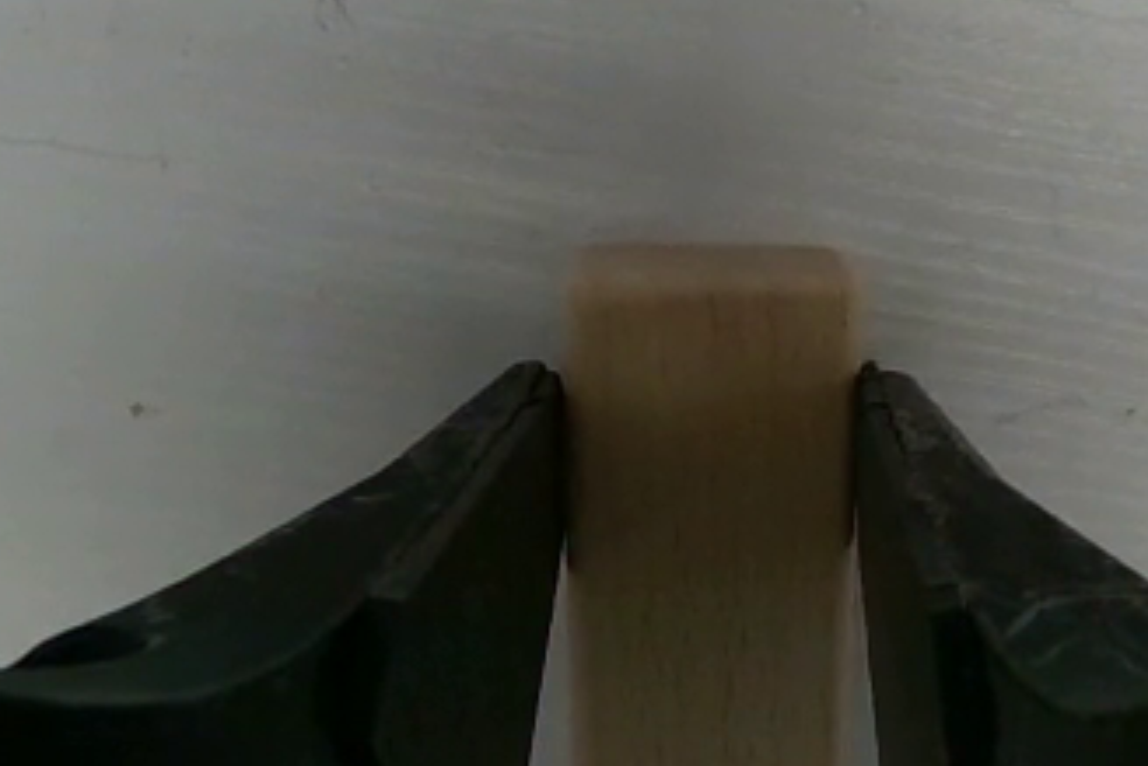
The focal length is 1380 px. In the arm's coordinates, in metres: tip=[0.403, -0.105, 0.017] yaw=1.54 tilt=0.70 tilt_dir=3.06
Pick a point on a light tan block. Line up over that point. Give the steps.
Light tan block: at (708, 568)
Where the gripper would land: (708, 401)
Offset right in the picture ≈ -0.001 m
Offset up in the picture ≈ -0.015 m
Picture right, in the arm's axes = (cos(yaw), sin(yaw)) = (cos(1.54), sin(1.54)) = (0.031, 1.000)
Picture up, in the arm's axes = (-sin(yaw), cos(yaw)) = (-1.000, 0.031)
Move = offset right × picture right + offset up × picture up = -0.001 × (0.031, 1.000) + (-0.015) × (-1.000, 0.031) = (0.015, -0.001) m
Goal = tip + move = (0.403, -0.105) + (0.015, -0.001) = (0.418, -0.106) m
Length of the move = √(0.015² + (-0.001)²) = 0.015 m
Already lined up (within 0.02 m)? 0.015 < 0.02, so yes
